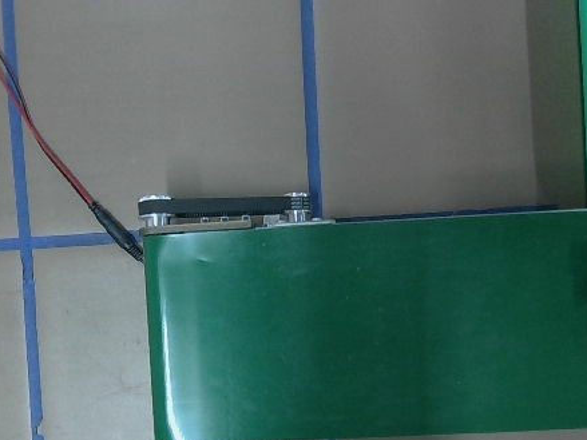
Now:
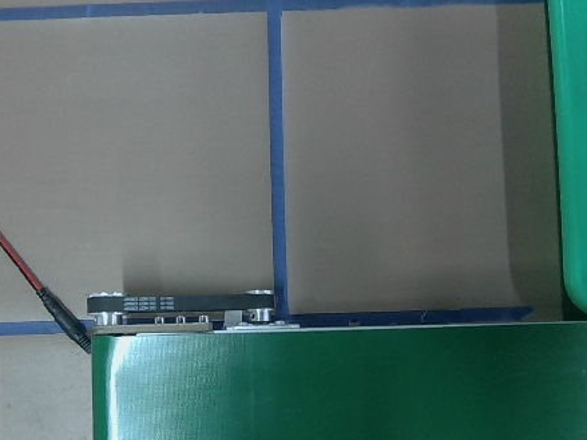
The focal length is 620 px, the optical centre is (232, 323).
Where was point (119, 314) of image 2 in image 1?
[168, 216]
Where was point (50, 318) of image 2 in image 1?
[102, 230]
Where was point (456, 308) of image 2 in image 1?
[483, 207]
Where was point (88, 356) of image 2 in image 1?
[139, 261]
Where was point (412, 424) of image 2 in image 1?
[442, 307]
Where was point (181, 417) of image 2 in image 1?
[227, 307]
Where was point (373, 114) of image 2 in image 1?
[401, 22]
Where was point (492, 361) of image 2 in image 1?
[517, 246]
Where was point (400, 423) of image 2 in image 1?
[430, 306]
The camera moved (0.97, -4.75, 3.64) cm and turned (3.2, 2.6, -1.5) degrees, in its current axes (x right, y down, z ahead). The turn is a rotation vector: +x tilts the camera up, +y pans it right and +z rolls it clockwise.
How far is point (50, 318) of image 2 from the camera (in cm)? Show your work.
In image 1: (102, 230)
Lens distortion: small
With the camera's turn undone = (102, 230) rotated by (-3.2, -2.6, 1.5) degrees = (75, 261)
Disparity in y = 261 - 318 = -57 px
Pixels from centre = 261 - 323 = -62 px
Depth = (focal length × move down - pixels from centre × move ahead) / disparity = (620 × (-4.75) - (-62) × 3.64) / (-57) = (-2945 - (-225.68)) / (-57) = -2719.32 / (-57) = 47.7 cm
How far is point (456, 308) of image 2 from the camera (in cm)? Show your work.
In image 1: (483, 207)
Lens distortion: small
With the camera's turn undone = (483, 207) rotated by (-3.2, -2.6, 1.5) degrees = (451, 250)
Disparity in y = 250 - 308 = -58 px
Pixels from centre = 250 - 323 = -73 px
Depth = (focal length × move down - pixels from centre × move ahead) / disparity = (620 × (-4.75) - (-73) × 3.64) / (-58) = (-2945 - (-265.72)) / (-58) = -2679.28 / (-58) = 46.2 cm
